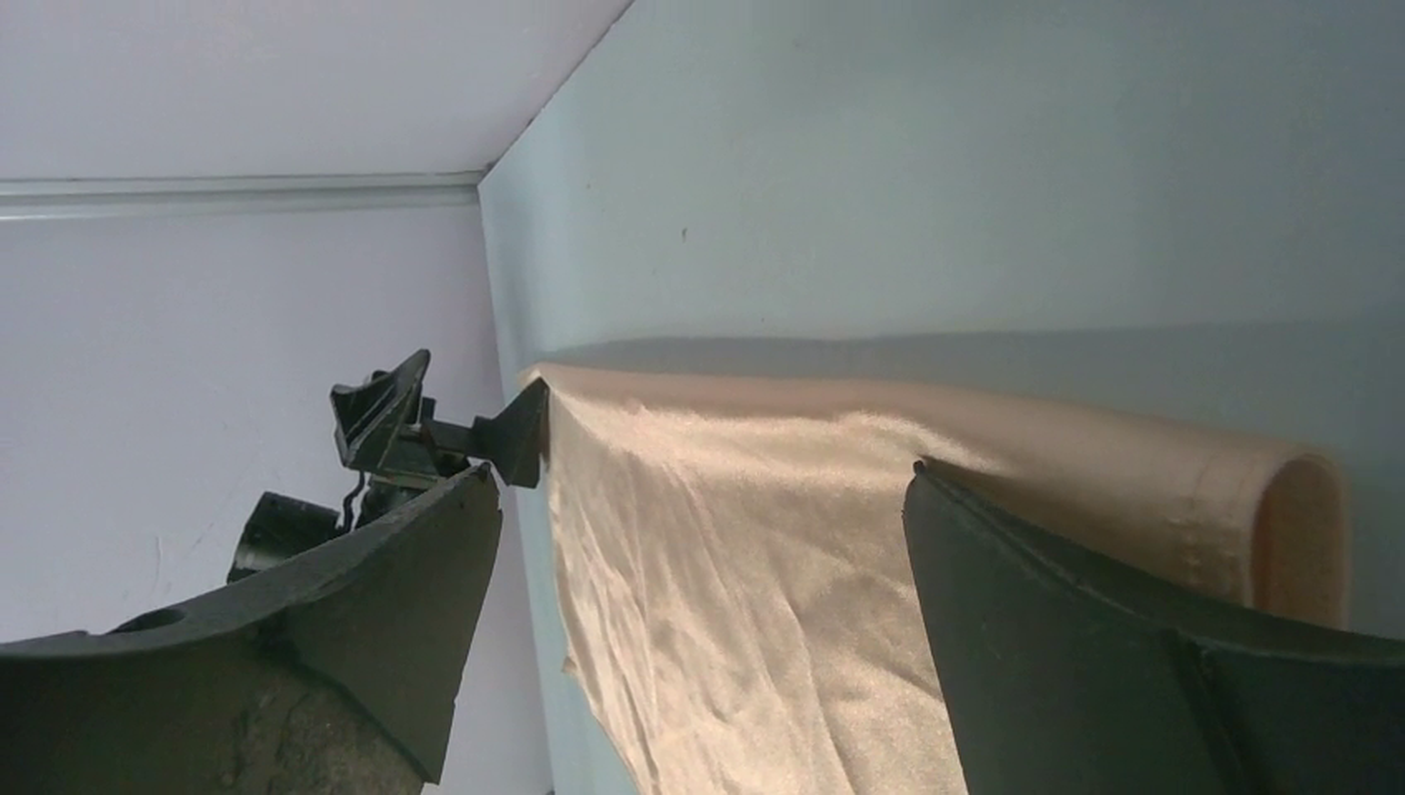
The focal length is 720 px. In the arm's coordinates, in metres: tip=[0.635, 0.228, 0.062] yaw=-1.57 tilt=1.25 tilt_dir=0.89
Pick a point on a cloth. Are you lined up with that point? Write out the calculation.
Cloth: pixel (748, 661)
Where the gripper would land if lowered straight down: (852, 455)
Offset right in the picture: about -0.061 m
Offset up in the picture: about -0.094 m
Picture right, in the arm's axes = (cos(yaw), sin(yaw)) = (cos(-1.57), sin(-1.57)) = (0.001, -1.000)
Picture up, in the arm's axes = (-sin(yaw), cos(yaw)) = (1.000, 0.001)
Move = offset right * picture right + offset up * picture up = -0.061 * (0.001, -1.000) + (-0.094) * (1.000, 0.001) = (-0.094, 0.061) m
New position = tip + move = (0.635, 0.228) + (-0.094, 0.061) = (0.541, 0.289) m
Distance to move = sqrt((-0.094)^2 + 0.061^2) = 0.112 m
Lined up (within 0.02 m)? 0.112 >= 0.02, so no
